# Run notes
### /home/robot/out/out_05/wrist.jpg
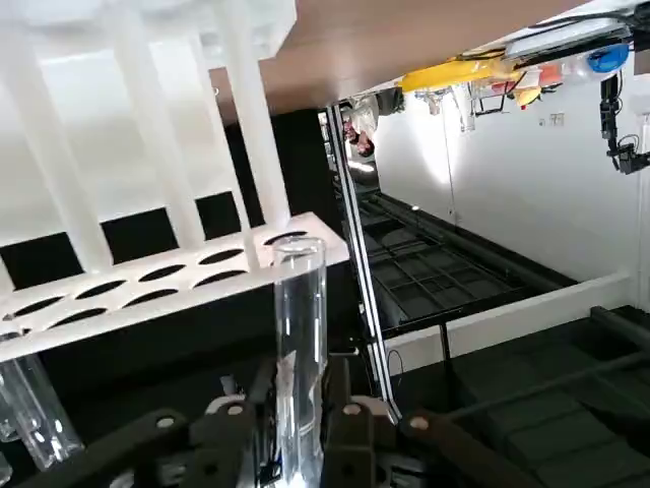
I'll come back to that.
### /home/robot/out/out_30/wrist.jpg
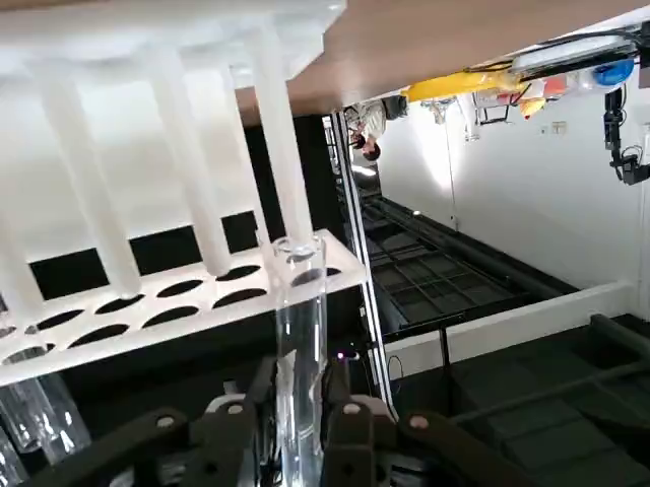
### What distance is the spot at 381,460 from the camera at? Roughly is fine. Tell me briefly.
Its depth is about 8cm.

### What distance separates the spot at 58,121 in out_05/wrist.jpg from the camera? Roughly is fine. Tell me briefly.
Close to 11cm.

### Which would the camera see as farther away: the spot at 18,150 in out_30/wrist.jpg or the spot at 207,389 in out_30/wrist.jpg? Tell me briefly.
The spot at 207,389 in out_30/wrist.jpg, I'd say.

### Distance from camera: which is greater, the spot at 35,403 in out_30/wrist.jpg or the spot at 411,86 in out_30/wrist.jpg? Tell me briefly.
The more distant is the spot at 411,86 in out_30/wrist.jpg.

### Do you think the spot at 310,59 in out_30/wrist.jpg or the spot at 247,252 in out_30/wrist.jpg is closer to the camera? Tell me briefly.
That's the spot at 310,59 in out_30/wrist.jpg.

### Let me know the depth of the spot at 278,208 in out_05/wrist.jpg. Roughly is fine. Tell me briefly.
13cm, roughly.

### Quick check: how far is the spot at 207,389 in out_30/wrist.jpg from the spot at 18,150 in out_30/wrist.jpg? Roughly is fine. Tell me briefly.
Somewhere around 148cm.

